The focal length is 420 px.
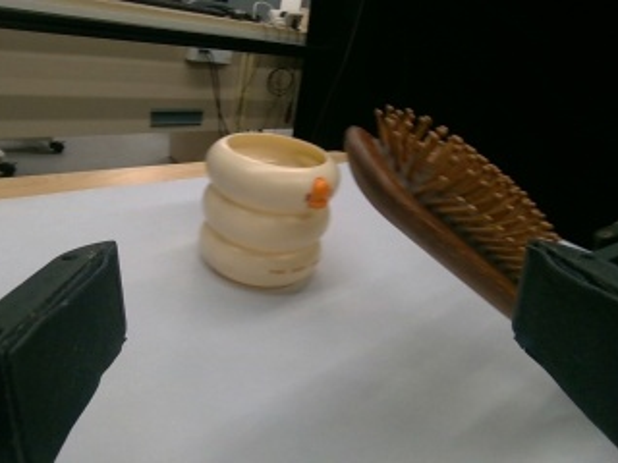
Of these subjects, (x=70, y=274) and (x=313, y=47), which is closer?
(x=70, y=274)

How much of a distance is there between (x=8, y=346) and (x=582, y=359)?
0.305 feet

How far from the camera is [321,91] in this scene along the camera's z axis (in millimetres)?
1514

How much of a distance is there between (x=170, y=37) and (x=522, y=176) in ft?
3.60

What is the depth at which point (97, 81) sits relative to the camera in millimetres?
1304

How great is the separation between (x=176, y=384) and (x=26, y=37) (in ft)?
4.32

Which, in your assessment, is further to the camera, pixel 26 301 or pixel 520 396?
pixel 520 396

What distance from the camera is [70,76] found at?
1.25 meters

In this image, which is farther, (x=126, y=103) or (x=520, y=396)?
(x=126, y=103)

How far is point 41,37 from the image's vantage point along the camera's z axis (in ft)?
3.74

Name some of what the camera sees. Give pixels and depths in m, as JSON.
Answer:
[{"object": "hairbrush", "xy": [445, 203], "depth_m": 0.191}, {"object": "pot", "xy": [269, 211], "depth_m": 0.290}]

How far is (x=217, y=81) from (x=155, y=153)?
76.8 cm

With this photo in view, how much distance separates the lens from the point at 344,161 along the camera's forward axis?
0.69m

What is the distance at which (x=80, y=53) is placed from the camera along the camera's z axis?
1.23 meters

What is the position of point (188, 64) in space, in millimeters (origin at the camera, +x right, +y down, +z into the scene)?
(-434, -599, 1466)

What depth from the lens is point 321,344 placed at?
0.28 metres

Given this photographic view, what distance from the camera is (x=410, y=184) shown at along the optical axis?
0.627ft

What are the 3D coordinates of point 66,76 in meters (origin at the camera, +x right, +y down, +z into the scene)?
(-0.754, -0.485, 1.238)
